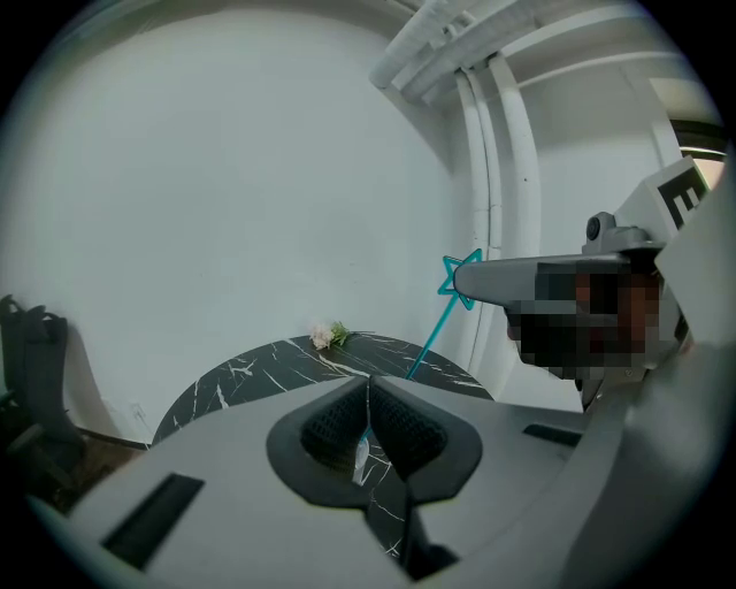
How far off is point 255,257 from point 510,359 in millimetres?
1068

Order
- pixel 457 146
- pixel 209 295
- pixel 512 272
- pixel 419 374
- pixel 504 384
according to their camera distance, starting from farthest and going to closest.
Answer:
pixel 457 146
pixel 504 384
pixel 209 295
pixel 419 374
pixel 512 272

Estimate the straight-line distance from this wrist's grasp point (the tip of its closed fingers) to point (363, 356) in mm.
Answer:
496

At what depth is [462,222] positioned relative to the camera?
3.104 feet

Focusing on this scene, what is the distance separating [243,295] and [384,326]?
2.156ft

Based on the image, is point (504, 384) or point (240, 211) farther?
point (504, 384)

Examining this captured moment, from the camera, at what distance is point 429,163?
853 millimetres

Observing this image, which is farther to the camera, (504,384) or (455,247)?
(455,247)

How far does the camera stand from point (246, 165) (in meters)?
0.498

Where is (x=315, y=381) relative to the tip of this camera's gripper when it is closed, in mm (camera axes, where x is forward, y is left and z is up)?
(327, 153, -189)

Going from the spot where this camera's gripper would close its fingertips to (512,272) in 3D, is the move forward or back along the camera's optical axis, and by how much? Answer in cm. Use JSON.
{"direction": "back", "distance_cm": 3.1}

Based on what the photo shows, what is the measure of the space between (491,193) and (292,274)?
86.5 cm

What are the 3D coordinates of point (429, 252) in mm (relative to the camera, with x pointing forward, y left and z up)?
(943, -346, 231)

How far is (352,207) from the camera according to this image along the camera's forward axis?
0.708 m

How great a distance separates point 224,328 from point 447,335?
3.932 feet

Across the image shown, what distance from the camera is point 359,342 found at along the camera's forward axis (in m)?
0.679

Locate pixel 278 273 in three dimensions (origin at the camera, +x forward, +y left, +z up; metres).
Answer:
(0.629, 0.347, 0.078)

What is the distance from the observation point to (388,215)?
0.789 m

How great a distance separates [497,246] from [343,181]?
690 millimetres

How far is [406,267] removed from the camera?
2.902 ft

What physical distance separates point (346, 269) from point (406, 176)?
1.932ft

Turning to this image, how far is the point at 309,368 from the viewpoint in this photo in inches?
19.40

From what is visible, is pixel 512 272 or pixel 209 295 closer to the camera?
pixel 512 272

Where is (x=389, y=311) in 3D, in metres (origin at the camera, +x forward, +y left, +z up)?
(0.879, -0.106, -0.092)

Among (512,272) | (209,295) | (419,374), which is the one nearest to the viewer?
(512,272)

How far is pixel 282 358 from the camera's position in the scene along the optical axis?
0.538 m

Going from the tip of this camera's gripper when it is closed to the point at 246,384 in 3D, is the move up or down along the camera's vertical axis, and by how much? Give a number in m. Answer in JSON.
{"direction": "down", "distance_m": 0.201}
